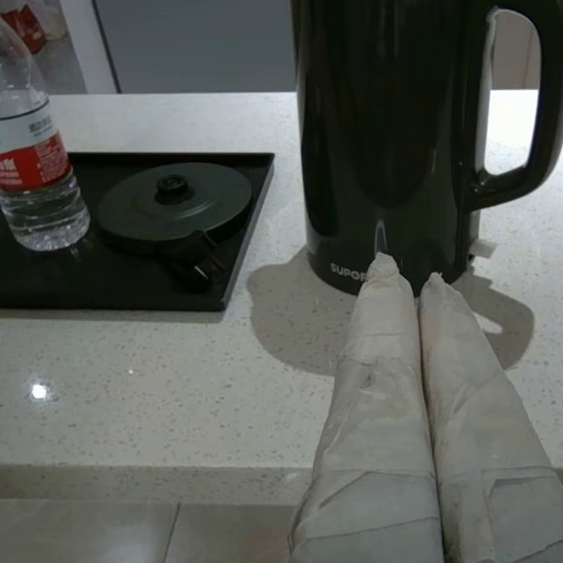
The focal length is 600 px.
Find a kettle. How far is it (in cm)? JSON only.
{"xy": [391, 55], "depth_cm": 35.0}
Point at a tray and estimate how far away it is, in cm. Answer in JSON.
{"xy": [85, 276], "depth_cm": 49.0}
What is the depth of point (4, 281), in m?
0.49
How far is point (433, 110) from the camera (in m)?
0.37
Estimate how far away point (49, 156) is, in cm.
47.5
